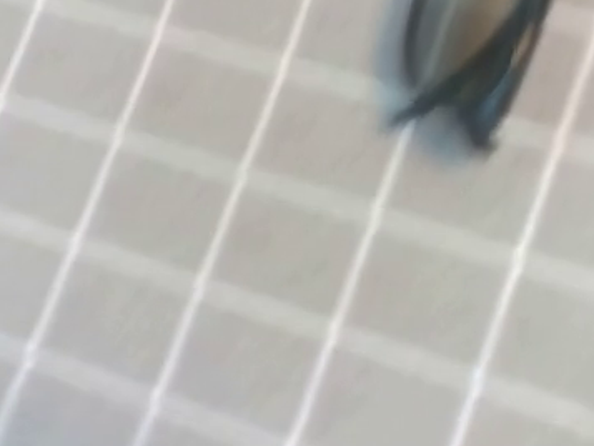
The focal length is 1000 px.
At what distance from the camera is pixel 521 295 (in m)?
0.316

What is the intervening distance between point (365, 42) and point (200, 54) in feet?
0.190

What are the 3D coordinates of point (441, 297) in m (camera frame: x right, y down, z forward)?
(0.047, 0.024, 0.321)

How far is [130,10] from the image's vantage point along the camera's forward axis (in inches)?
14.19

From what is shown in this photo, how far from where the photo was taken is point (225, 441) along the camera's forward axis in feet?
1.056

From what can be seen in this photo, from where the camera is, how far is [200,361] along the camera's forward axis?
0.329 metres

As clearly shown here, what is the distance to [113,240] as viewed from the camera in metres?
0.344

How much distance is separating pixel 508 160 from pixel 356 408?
0.312 feet

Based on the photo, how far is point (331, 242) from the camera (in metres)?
0.332

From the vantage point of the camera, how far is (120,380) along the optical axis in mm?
333

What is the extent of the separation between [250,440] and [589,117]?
15.3 cm

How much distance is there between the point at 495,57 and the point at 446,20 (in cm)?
2.2

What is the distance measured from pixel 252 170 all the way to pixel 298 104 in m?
0.028

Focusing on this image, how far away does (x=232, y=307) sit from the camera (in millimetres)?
332

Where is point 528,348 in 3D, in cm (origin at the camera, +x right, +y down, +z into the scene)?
(7.2, 3.9, 31.2)

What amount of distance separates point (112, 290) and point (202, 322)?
3.4 centimetres

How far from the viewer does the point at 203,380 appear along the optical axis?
32.8 cm

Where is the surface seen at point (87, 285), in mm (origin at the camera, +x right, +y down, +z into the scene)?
(-71, 21, 342)
